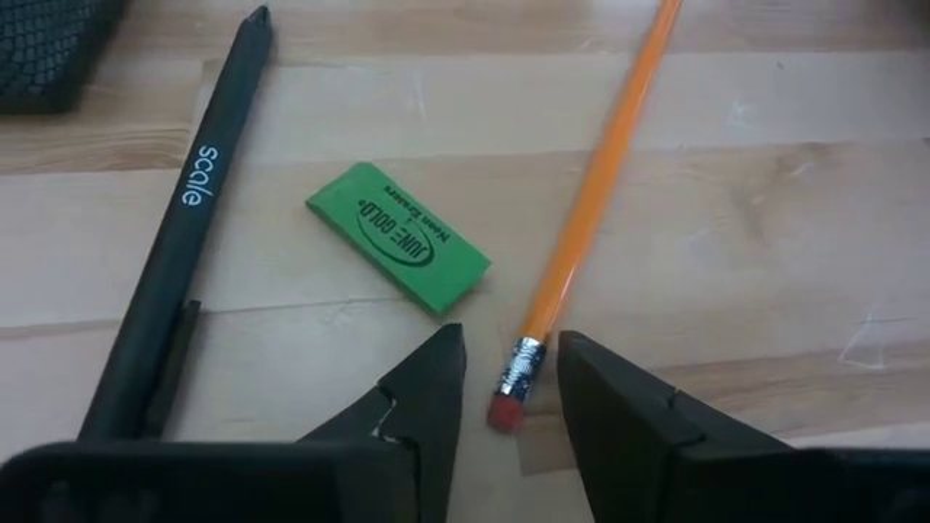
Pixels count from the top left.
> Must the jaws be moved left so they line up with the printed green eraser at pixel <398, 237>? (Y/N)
Y.
